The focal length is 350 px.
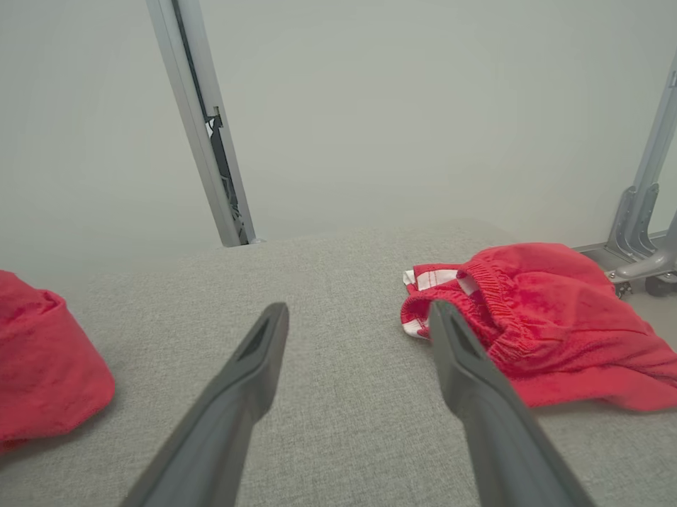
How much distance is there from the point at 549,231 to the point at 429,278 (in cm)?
76.0

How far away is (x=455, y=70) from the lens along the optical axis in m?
0.686

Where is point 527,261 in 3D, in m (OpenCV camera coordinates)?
(0.144, 0.006, 0.262)

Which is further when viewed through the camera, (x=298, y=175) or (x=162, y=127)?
(x=298, y=175)

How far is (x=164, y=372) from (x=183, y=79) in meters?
0.553

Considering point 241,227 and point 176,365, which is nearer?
point 176,365

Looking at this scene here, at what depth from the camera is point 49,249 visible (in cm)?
69.9

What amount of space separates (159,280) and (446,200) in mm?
629

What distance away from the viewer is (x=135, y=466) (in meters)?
0.188

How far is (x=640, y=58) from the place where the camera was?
72.9 centimetres

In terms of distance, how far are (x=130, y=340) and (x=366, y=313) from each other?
19.3 centimetres

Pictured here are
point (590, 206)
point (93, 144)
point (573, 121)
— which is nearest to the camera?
point (93, 144)

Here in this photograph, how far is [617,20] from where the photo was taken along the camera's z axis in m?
0.688

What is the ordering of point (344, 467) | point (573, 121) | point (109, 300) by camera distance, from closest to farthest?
point (344, 467)
point (109, 300)
point (573, 121)

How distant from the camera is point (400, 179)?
768 mm

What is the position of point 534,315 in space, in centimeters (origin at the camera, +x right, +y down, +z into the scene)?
(12.0, 3.8, 20.8)

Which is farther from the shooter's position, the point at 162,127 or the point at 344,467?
the point at 162,127

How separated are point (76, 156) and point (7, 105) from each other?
117mm

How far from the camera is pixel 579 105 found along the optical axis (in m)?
0.756

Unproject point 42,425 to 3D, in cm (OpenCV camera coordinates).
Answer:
(-16.5, 9.5, 18.9)

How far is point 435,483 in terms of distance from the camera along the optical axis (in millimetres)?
167

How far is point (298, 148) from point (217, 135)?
0.151 meters

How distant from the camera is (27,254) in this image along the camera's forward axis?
69.3cm
